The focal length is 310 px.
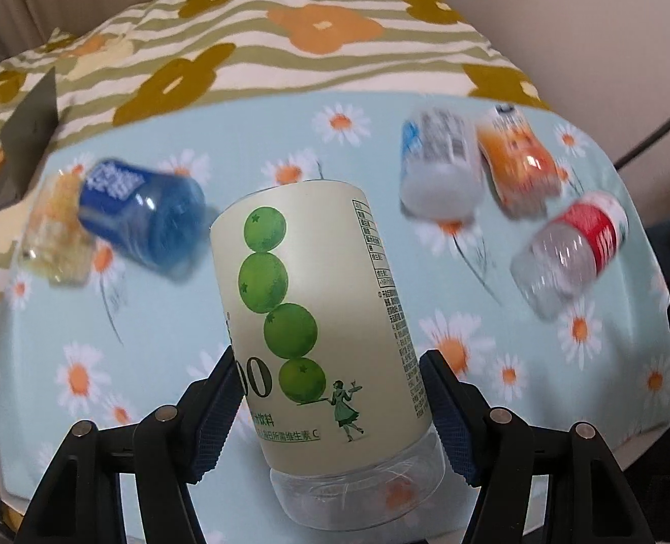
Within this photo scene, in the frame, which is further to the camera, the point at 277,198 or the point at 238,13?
the point at 238,13

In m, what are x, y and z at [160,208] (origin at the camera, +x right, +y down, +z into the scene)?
(-0.108, -0.039, 0.170)

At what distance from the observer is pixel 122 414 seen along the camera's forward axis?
0.175 metres

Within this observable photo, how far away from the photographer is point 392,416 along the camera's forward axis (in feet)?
0.263

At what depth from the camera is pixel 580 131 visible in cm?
28.5

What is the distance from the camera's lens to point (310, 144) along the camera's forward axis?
256 millimetres

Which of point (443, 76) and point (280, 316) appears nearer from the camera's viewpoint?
point (280, 316)

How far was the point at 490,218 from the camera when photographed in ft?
0.792

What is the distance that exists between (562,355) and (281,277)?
9.64 inches

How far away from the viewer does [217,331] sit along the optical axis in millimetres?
201

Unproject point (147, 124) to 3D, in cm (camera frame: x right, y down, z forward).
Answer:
(-20.0, -15.9, 26.4)

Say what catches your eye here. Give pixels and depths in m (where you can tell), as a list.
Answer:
- blue cup [144, 215]: 0.165 m
- yellowish cup [50, 238]
- pale green cup [322, 328]: 0.083 m

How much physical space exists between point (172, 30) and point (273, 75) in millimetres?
529

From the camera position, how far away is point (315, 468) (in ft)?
0.247

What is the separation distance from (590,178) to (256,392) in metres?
0.402

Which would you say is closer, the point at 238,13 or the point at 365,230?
the point at 365,230

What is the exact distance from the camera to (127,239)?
17.0cm
